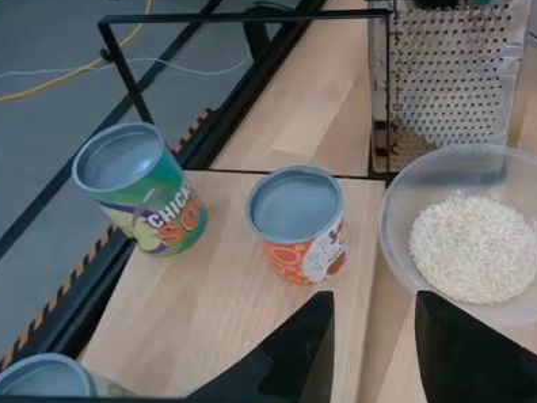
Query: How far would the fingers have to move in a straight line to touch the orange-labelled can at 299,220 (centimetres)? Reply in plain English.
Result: The gap from the gripper tips to the orange-labelled can at 299,220 is around 18.7 cm.
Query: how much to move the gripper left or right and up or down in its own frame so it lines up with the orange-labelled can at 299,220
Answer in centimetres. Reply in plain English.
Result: The sideways and vertical offset from the gripper's axis to the orange-labelled can at 299,220 is 3.3 cm left and 3.8 cm down.
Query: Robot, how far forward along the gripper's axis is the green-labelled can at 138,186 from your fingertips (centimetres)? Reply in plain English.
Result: Along the tool axis, the green-labelled can at 138,186 sits beyond the tool tip by 18.2 cm.
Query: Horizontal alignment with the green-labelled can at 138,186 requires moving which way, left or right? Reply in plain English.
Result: To reach the green-labelled can at 138,186, the hand has to go left.
